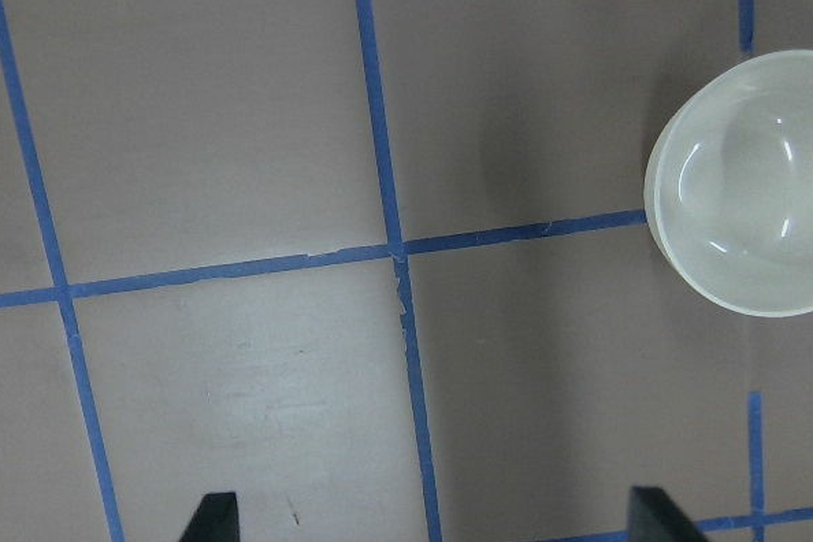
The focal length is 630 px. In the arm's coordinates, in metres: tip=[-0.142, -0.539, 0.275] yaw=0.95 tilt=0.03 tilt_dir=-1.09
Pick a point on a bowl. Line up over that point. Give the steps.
Bowl: pixel (730, 169)
Where the gripper would land: (405, 299)
Offset right in the image ≈ 0.219 m
Offset up in the image ≈ 0.087 m
Image right, in the arm's axes = (cos(yaw), sin(yaw)) = (cos(0.95), sin(0.95)) = (0.582, 0.813)
Image up, in the arm's axes = (-sin(yaw), cos(yaw)) = (-0.813, 0.582)
Move = offset right × image right + offset up × image up = 0.219 × (0.582, 0.813) + 0.087 × (-0.813, 0.582) = (0.057, 0.229) m
Target = tip + move = (-0.142, -0.539) + (0.057, 0.229) = (-0.085, -0.310) m
Distance to move = √(0.057² + 0.229²) = 0.236 m
Lined up to begin with (within 0.02 m)? 0.236 ≥ 0.02, so no
